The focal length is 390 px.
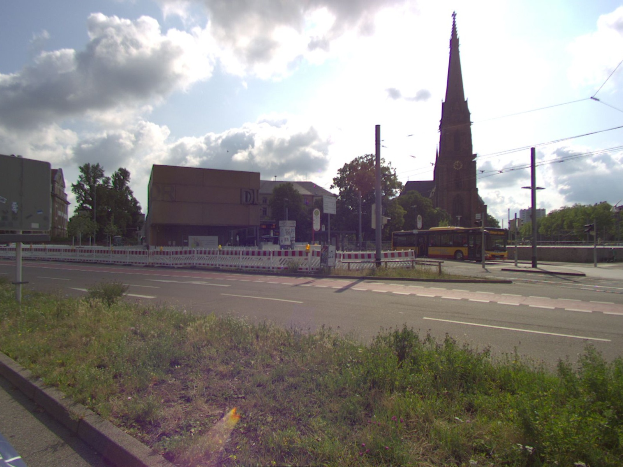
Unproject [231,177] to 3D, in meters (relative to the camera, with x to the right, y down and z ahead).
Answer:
(-6.99, -4.73, 33.41)

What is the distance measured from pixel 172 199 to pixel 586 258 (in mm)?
34931

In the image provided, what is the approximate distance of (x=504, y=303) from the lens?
1005cm

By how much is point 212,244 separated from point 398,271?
19.8m

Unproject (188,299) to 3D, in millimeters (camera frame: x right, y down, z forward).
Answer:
(-3397, 1771, 10493)

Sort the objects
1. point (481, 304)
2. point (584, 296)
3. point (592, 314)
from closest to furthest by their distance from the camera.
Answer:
point (592, 314) → point (481, 304) → point (584, 296)

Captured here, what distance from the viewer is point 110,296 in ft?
28.2

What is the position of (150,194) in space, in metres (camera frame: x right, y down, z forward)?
(-14.60, -3.41, 34.25)

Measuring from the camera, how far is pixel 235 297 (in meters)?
10.8

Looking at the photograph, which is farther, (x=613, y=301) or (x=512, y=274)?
(x=512, y=274)

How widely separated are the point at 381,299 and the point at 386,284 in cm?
371

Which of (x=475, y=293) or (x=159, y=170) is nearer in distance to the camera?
(x=475, y=293)

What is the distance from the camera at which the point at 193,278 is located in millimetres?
16821

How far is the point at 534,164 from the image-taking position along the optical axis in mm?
24346

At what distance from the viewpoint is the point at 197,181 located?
3216cm

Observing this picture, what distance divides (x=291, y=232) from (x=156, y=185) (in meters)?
12.9

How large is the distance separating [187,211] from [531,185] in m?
24.7

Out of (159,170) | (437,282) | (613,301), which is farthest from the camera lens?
(159,170)

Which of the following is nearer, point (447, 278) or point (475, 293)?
point (475, 293)

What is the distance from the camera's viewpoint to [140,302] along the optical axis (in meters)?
10.2

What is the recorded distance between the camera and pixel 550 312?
28.6 ft

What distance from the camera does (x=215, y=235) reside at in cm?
3660

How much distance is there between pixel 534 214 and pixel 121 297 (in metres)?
23.8
